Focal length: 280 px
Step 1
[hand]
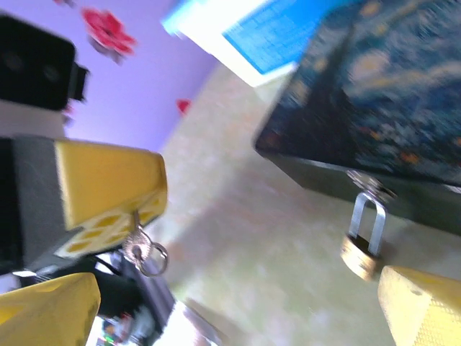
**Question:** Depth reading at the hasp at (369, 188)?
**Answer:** About 19.3 centimeters.

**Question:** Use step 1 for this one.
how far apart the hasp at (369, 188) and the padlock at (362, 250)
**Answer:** About 5.5 centimeters.

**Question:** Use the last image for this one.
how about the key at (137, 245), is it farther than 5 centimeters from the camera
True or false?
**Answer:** True.

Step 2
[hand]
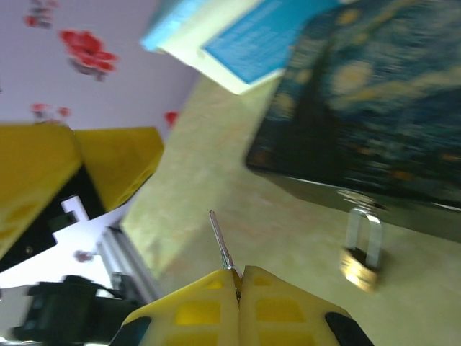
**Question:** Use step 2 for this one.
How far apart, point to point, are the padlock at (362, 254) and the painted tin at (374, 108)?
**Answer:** About 11.2 centimeters.

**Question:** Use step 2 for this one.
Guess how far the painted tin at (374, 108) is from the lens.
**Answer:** About 19.2 centimeters.

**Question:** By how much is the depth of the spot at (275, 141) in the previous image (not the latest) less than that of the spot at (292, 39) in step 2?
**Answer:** 11.1 centimeters.

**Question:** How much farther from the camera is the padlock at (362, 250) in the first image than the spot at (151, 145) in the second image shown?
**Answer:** 4.7 centimeters.

